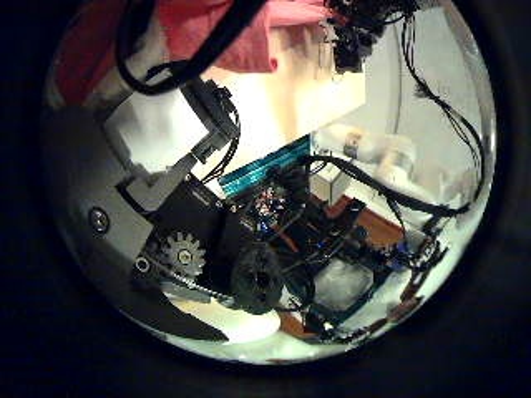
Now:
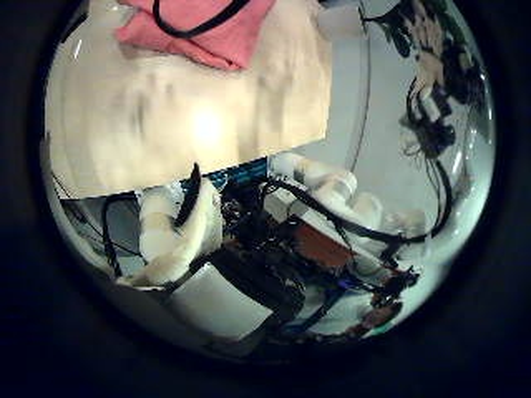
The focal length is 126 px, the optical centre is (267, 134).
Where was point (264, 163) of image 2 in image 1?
[307, 140]
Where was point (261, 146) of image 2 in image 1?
[303, 121]
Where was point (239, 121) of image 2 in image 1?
[273, 94]
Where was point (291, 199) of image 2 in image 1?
[334, 174]
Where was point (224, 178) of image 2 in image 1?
[267, 164]
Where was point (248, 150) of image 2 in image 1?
[288, 127]
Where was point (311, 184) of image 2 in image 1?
[365, 159]
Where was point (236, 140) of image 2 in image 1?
[273, 118]
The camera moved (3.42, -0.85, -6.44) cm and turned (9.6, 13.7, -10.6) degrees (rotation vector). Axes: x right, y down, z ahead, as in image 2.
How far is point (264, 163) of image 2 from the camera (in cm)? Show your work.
Match in image 1: (307, 140)
Lens distortion: small
Corrected for the turn = (307, 140) rotated by (-9.6, -13.7, 10.6) degrees = (273, 165)
Parallax in x = 273 − 264 = 9 px, too small to triangulate
Estimated depth ≈ 49.9 cm
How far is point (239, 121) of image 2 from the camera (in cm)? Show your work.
Match in image 1: (273, 94)
Lens distortion: small
Corrected for the turn = (273, 94) rotated by (-9.6, -13.7, 10.6) degrees = (248, 115)
Parallax in x = 248 − 239 = 9 px, too small to triangulate
Estimated depth ≈ 33.2 cm
